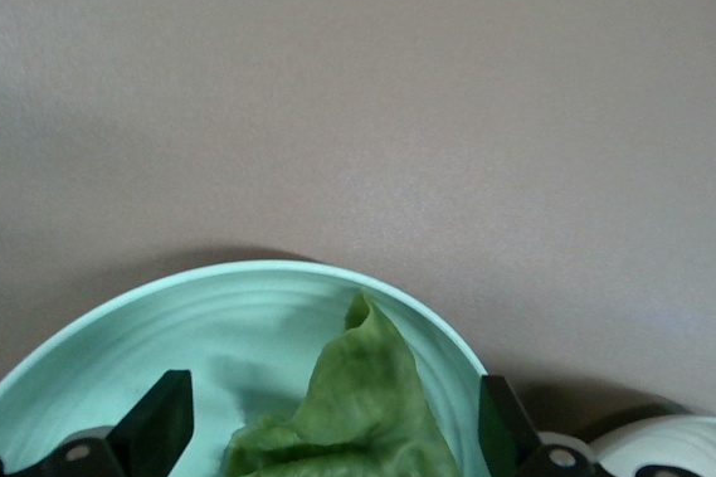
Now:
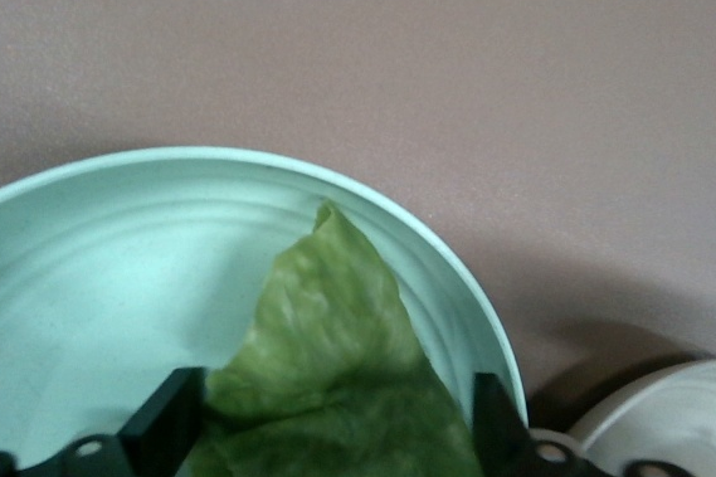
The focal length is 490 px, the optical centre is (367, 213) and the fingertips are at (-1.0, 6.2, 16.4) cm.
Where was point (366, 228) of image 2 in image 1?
[389, 313]
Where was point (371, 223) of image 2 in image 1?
[394, 309]
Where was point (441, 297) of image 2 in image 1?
[445, 360]
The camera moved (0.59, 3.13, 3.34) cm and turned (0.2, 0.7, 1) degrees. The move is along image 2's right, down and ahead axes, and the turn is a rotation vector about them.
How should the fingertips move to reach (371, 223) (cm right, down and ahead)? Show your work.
In image 1: (394, 309)
Lens distortion: small
With the camera's turn undone = (394, 309) rotated by (-0.2, -0.7, -1) degrees = (390, 310)
Parallax in y = 310 - 223 = 87 px
Pixels from centre = 310 - 213 = 97 px
Depth = (focal length * move down - pixels from centre * move ahead) / parallax = (490 * 3.13 - 97 * 3.34) / 87 = (1533.7 - 323.98) / 87 = 1209.72 / 87 = 13.9 cm
Right of the camera = (x - centre x) * depth / focal length = (371 - 367) * 13.9 / 490 = 0.1 cm
Down from the camera = (y - centre y) * depth / focal length = (223 - 213) * 13.9 / 490 = 0.3 cm
Offset = (right, down, depth) - fingertips = (0.1, 0.3, 13.9) - (-1.0, 6.2, 16.4) = (1.1, -5.9, -2.5) cm
Would closing now pinch that exact spot? no
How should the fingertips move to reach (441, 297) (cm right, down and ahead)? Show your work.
In image 1: (445, 360)
Lens distortion: small
With the camera's turn undone = (445, 360) rotated by (-0.2, -0.7, -1) degrees = (442, 360)
Parallax in y = 360 - 297 = 63 px
Pixels from centre = 360 - 213 = 147 px
Depth = (focal length * move down - pixels from centre * move ahead) / parallax = (490 * 3.13 - 147 * 3.34) / 63 = (1533.7 - 490.98) / 63 = 1042.72 / 63 = 16.6 cm
Right of the camera = (x - centre x) * depth / focal length = (441 - 367) * 16.6 / 490 = 2.5 cm
Down from the camera = (y - centre y) * depth / focal length = (297 - 213) * 16.6 / 490 = 2.8 cm
Offset = (right, down, depth) - fingertips = (2.5, 2.8, 16.6) - (-1.0, 6.2, 16.4) = (3.5, -3.4, 0.2) cm
Would closing now pinch that exact spot? no
